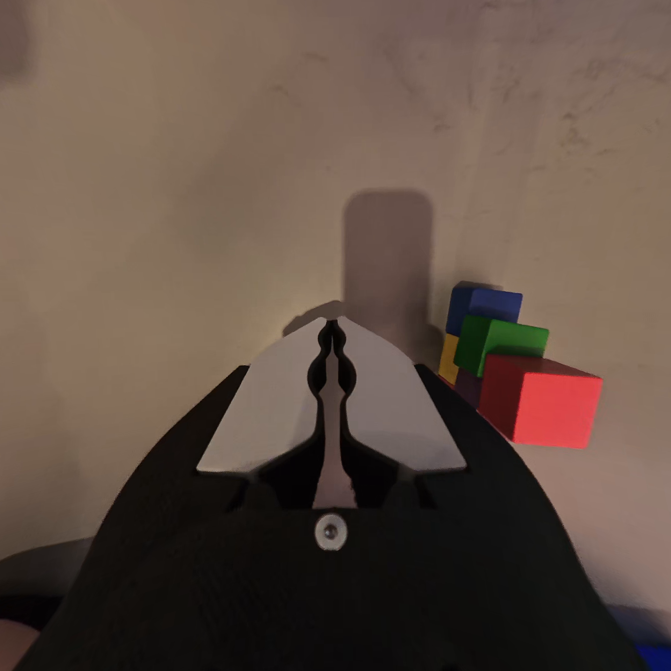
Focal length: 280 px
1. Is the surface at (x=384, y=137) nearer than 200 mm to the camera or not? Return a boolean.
True
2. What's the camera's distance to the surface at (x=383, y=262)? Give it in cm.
16 cm
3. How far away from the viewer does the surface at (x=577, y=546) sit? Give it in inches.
7 in
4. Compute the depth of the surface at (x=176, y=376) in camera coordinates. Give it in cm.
17 cm
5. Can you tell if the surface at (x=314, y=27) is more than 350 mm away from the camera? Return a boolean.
False
